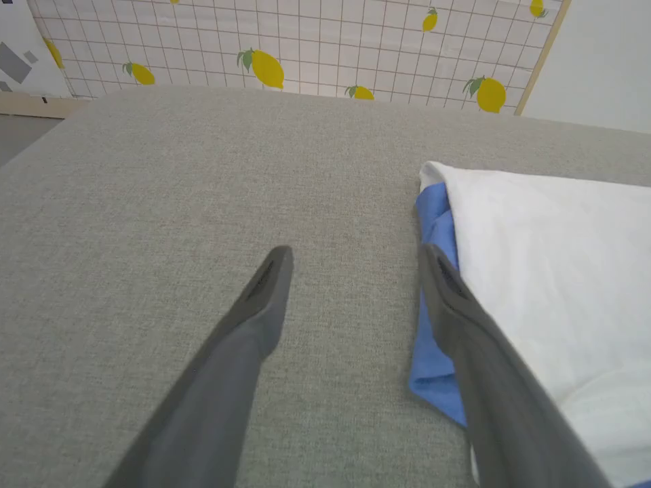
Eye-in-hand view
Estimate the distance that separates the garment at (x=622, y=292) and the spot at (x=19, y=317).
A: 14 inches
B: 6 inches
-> A
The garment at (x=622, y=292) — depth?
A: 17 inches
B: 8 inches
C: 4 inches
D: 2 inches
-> B
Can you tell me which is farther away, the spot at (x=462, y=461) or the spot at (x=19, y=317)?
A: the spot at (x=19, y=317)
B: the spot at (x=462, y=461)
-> A
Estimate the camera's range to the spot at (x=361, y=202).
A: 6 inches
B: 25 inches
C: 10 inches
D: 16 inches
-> C
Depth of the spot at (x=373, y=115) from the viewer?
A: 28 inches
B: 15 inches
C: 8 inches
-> B
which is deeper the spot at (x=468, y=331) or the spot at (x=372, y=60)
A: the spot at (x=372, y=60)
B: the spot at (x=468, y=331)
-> A
